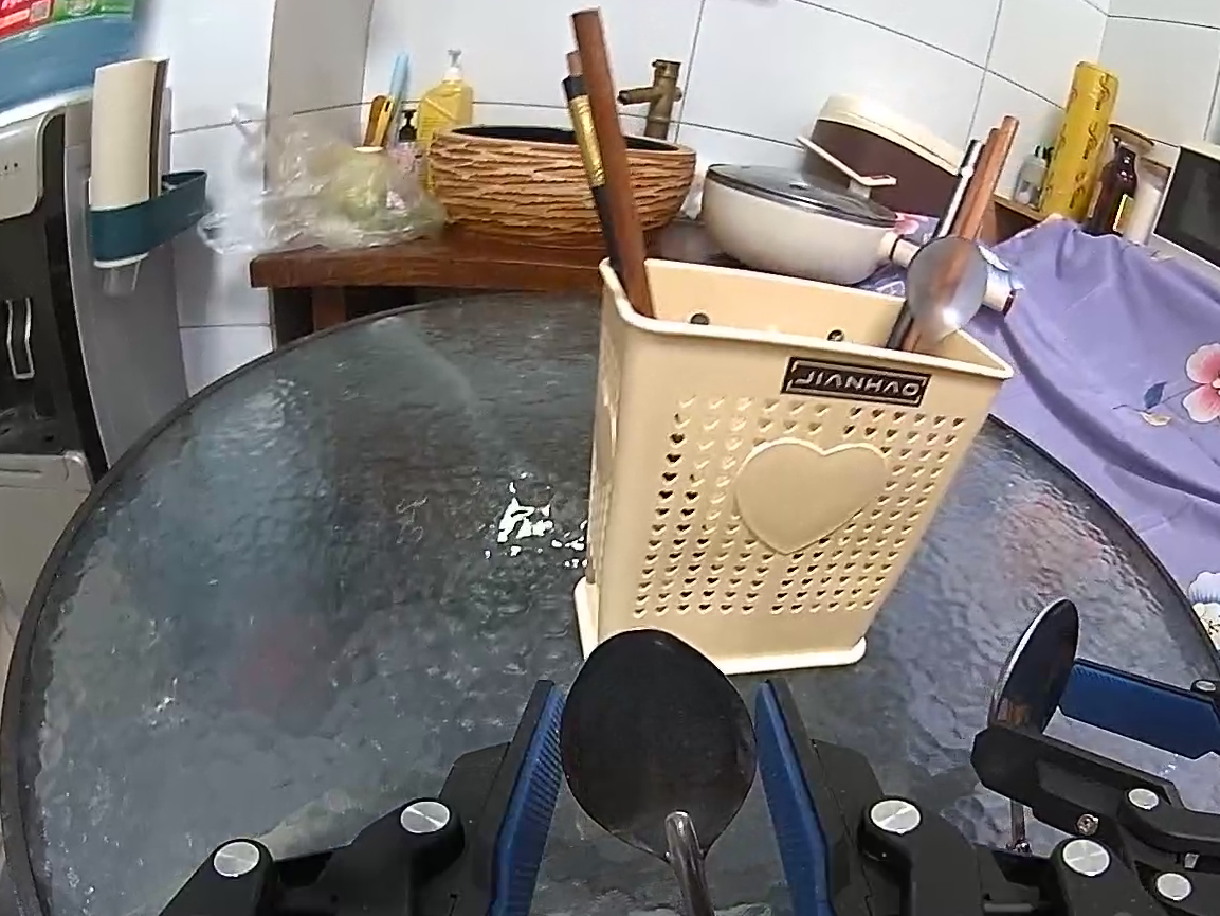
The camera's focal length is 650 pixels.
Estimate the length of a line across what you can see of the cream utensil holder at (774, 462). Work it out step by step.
Actual span ≈ 16.9 cm
Edge pixels: (757, 670), (811, 281)
Span in the image = sqrt((811 - 757)^2 + (670 - 281)^2) = 393 px
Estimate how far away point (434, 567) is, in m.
0.307
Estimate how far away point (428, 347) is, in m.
0.505
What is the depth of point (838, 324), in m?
0.256
